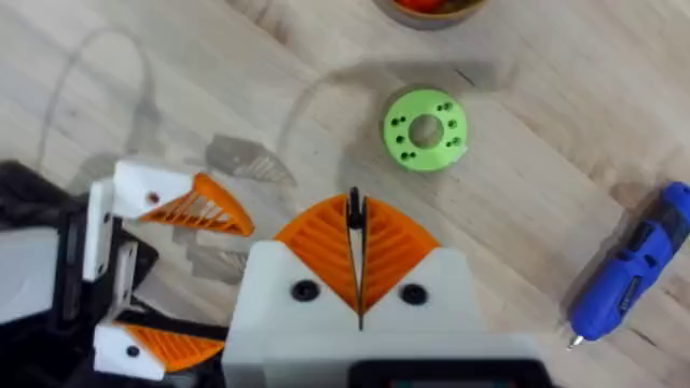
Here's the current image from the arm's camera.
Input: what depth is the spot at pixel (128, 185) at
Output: That's 26.8 cm.
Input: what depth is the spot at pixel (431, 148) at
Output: That's 42.8 cm.
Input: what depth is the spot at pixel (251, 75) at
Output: That's 42.6 cm.
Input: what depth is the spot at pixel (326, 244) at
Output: That's 16.6 cm.
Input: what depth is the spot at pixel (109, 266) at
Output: That's 29.5 cm.
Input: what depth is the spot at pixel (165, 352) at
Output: That's 30.5 cm.
